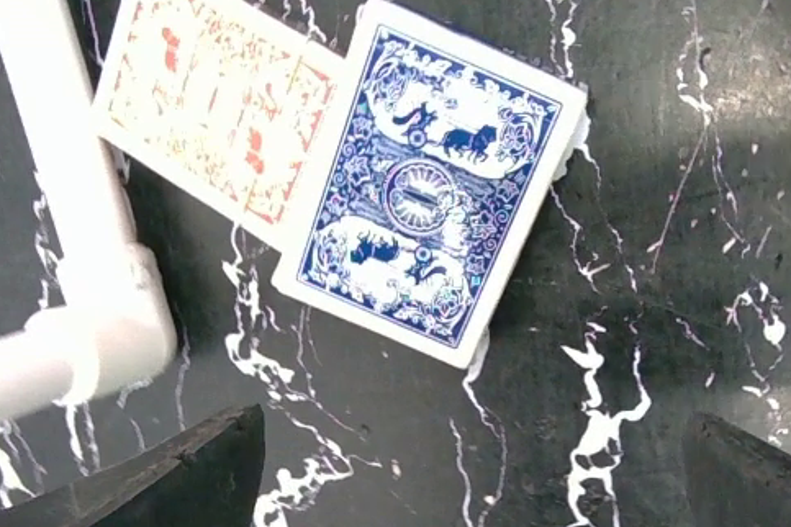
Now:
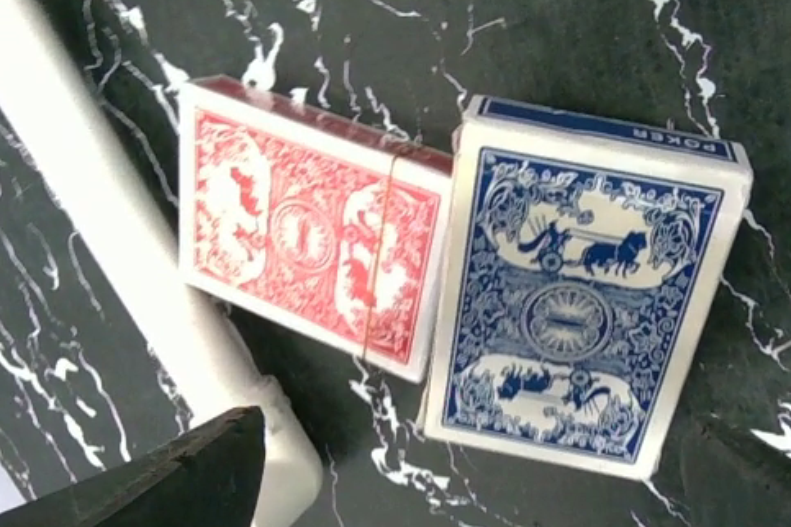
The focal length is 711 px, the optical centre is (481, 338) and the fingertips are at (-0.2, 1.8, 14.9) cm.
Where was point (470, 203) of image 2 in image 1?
[360, 71]
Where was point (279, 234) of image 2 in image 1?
[191, 95]
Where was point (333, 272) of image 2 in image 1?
[231, 137]
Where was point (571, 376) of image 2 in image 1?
[415, 251]
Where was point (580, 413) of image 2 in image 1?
[418, 289]
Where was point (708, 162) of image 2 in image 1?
[555, 80]
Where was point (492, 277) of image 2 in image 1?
[366, 142]
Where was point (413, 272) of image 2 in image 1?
[302, 145]
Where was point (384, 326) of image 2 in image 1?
[265, 193]
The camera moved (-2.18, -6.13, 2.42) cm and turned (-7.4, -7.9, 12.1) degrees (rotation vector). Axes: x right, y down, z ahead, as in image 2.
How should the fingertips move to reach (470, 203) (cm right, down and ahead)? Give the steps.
In image 1: (360, 71)
Lens distortion: small
Corrected for the turn = (360, 71) rotated by (7.4, 7.9, -12.1) degrees = (390, -10)
Disparity in y = -10 - 203 = -213 px
Pixels from centre = -10 - 338 = -348 px
Depth = (focal length * move down - pixels from centre * move ahead) / disparity = (711 * (-6.13) - (-348) * 2.42) / (-213) = (-4358.43 - (-842.16)) / (-213) = -3516.27 / (-213) = 16.5 cm
Right of the camera = (x - centre x) * depth / focal length = (470 - 481) * 16.5 / 711 = -0.3 cm
Down from the camera = (y - centre y) * depth / focal length = (203 - 338) * 16.5 / 711 = -3.1 cm
Offset = (right, down, depth) - fingertips = (-0.3, -3.1, 16.5) - (-0.2, 1.8, 14.9) = (-0.1, -4.9, 1.6) cm
Would the fingertips close on that exact spot? no
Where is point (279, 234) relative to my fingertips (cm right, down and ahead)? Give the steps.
In image 1: (191, 95)
Lens distortion: small
Corrected for the turn = (191, 95) rotated by (7.4, 7.9, -12.1) degrees = (236, 61)
Disparity in y = 61 - 234 = -173 px
Pixels from centre = 61 - 338 = -277 px
Depth = (focal length * move down - pixels from centre * move ahead) / disparity = (711 * (-6.13) - (-277) * 2.42) / (-173) = (-4358.43 - (-670.34)) / (-173) = -3688.09 / (-173) = 21.3 cm
Right of the camera = (x - centre x) * depth / focal length = (279 - 481) * 21.3 / 711 = -6.1 cm
Down from the camera = (y - centre y) * depth / focal length = (234 - 338) * 21.3 / 711 = -3.1 cm
Offset = (right, down, depth) - fingertips = (-6.1, -3.1, 21.3) - (-0.2, 1.8, 14.9) = (-5.9, -4.9, 6.4) cm
Would the fingertips close on that exact spot? no
